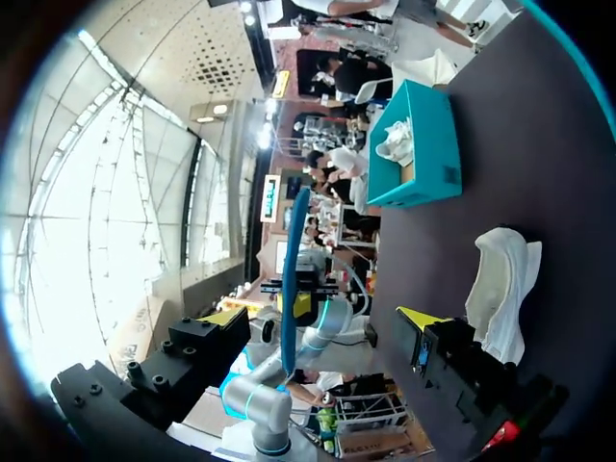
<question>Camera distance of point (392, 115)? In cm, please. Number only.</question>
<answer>55.2</answer>
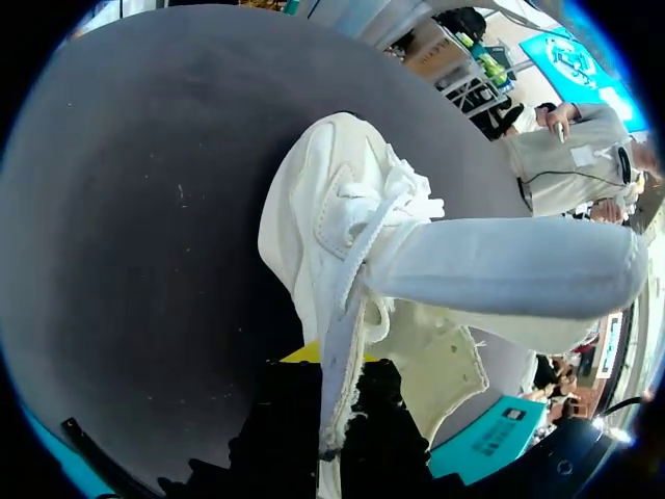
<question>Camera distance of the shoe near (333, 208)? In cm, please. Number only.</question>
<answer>10.1</answer>
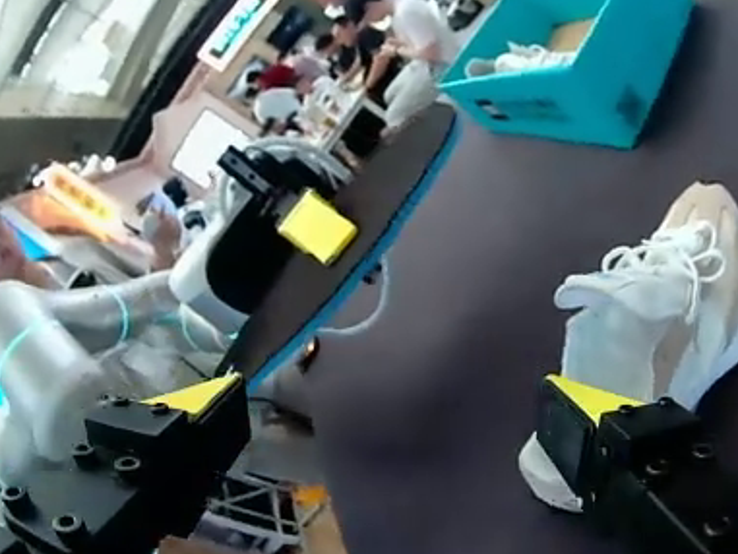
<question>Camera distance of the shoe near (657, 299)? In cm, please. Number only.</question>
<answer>19.1</answer>
